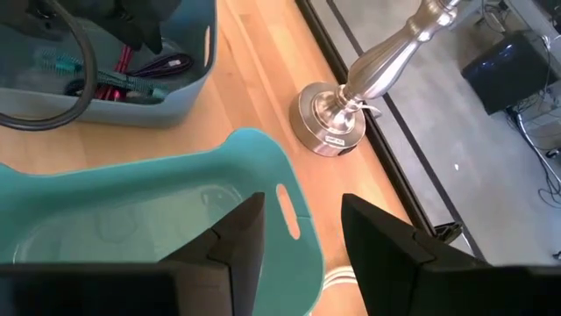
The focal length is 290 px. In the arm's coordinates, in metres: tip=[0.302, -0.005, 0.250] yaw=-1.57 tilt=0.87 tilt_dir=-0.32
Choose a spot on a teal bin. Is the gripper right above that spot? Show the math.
Teal bin: pixel (119, 213)
Where the gripper would land: (209, 265)
Offset right in the image: about -0.105 m
Offset up in the image: about 0.050 m
Image right, in the arm's axes = (cos(yaw), sin(yaw)) = (cos(-1.57), sin(-1.57)) = (0.001, -1.000)
Image up, in the arm's axes = (-sin(yaw), cos(yaw)) = (1.000, 0.001)
Move = offset right * image right + offset up * image up = -0.105 * (0.001, -1.000) + 0.050 * (1.000, 0.001) = (0.050, 0.105) m
New position = tip + move = (0.302, -0.005) + (0.050, 0.105) = (0.352, 0.100) m
Distance to move = sqrt(0.050^2 + 0.105^2) = 0.116 m
Lined up (within 0.02 m)? 0.116 >= 0.02, so no
